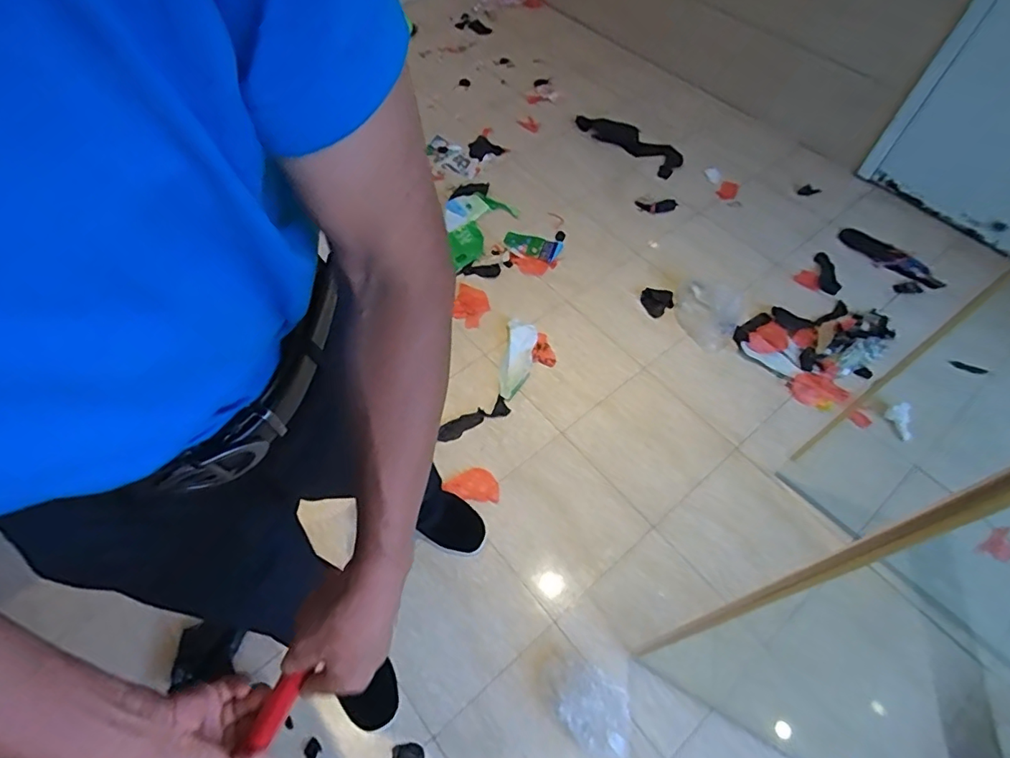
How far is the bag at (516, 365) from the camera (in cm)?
137.7
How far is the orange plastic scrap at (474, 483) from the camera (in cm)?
123.9
